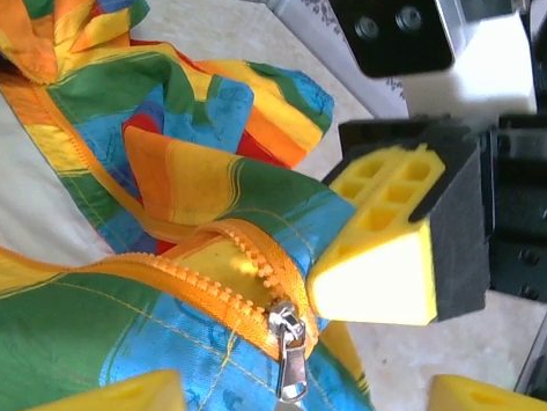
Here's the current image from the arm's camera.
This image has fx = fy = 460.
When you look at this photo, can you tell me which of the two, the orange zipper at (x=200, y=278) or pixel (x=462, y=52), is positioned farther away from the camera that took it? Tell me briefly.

Pixel (x=462, y=52) is the farther one.

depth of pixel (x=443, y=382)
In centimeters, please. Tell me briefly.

Estimated at 8.2 cm.

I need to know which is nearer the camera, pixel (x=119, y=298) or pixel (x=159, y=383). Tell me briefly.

Should be pixel (x=159, y=383).

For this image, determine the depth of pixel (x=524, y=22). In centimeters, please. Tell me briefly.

Close to 15.4 cm.

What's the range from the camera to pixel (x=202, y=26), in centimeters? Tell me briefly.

Roughly 66.0 cm.

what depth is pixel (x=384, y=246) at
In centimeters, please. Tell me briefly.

Roughly 12.6 cm from the viewpoint.

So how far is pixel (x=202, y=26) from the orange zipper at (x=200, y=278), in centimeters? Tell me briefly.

The distance is about 60.5 cm.

